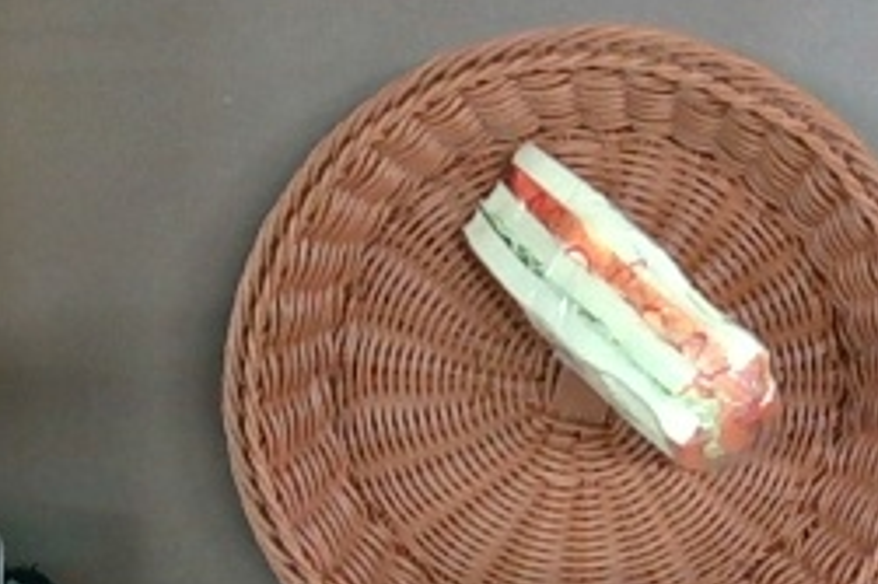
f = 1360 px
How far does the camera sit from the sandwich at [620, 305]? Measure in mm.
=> 507 mm
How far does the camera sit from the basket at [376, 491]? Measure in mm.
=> 591 mm
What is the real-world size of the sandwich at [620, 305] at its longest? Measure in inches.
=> 5.7 in
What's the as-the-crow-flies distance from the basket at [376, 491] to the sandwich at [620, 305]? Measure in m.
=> 0.150 m
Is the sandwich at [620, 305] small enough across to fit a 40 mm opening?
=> no
